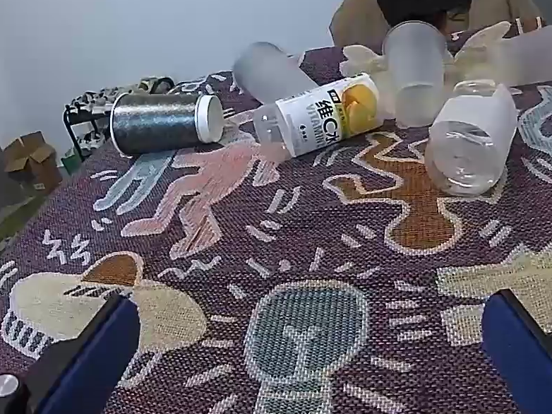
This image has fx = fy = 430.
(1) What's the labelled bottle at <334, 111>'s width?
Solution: I'd put it at 5.9 cm.
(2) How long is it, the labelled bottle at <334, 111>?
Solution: My estimate is 13.3 cm.
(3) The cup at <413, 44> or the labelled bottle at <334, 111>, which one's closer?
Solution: The labelled bottle, by the look of it.
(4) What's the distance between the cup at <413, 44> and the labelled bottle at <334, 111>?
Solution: Roughly 15.8 cm in a straight line.
